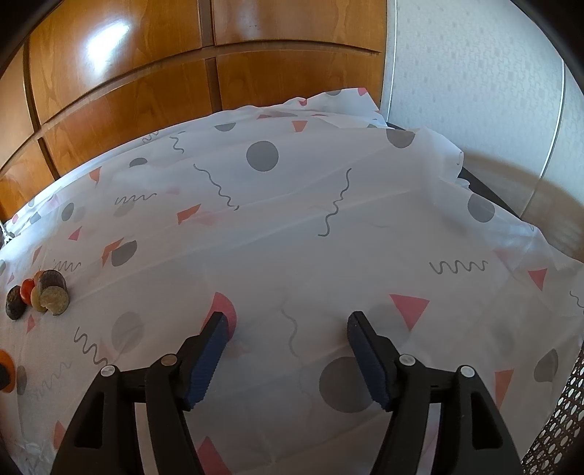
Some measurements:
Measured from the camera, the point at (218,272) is 14.6 cm away.
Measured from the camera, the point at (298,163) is 19.7 cm away.
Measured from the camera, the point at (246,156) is 20.0 cm away.
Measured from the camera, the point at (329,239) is 16.1 cm away.
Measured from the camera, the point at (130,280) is 14.1 cm away.
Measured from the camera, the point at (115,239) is 17.4 cm away.
